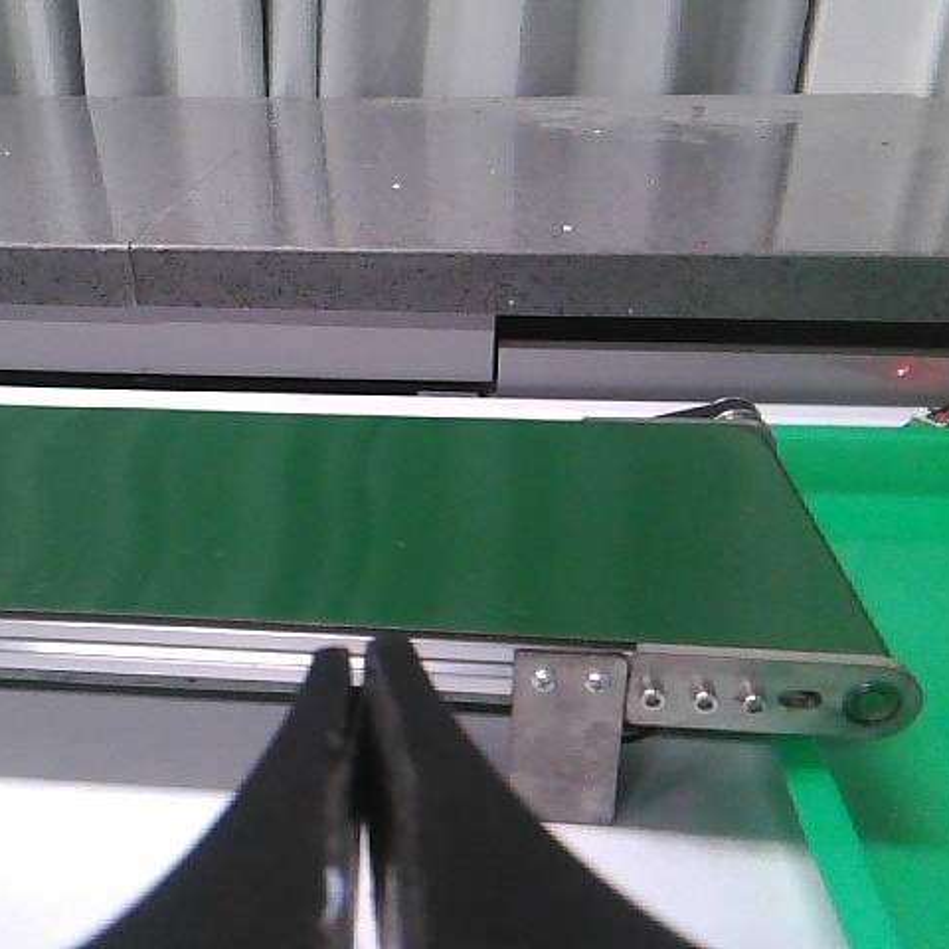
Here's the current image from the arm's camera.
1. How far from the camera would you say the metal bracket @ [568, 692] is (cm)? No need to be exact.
It's 29 centimeters away.
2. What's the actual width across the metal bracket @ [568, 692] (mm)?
I'd put it at 32 millimeters.
